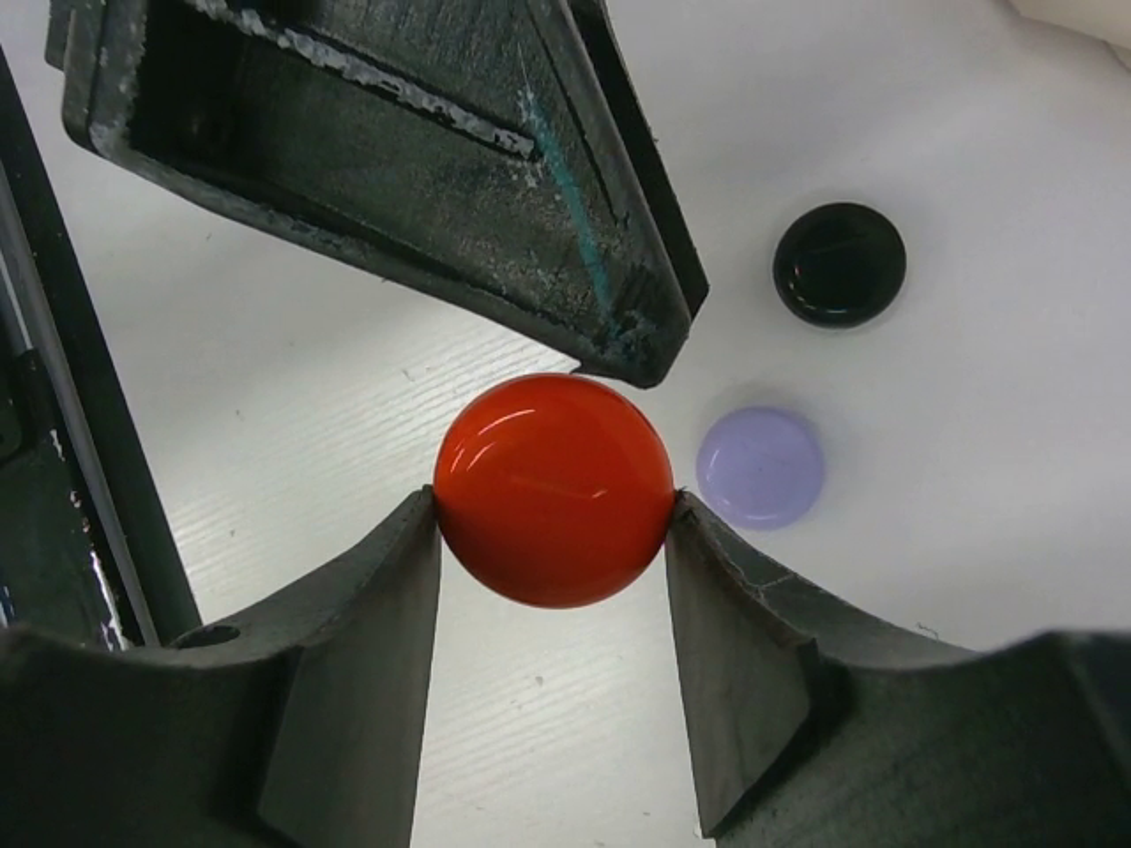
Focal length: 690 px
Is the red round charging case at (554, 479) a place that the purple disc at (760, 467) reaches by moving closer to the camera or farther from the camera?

closer

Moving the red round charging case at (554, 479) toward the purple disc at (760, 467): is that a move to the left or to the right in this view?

right

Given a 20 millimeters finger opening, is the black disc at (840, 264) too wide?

yes

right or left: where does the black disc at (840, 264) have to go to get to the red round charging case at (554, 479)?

left

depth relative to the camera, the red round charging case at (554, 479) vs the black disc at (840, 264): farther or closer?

closer

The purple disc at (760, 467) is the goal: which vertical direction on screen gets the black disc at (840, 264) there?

down

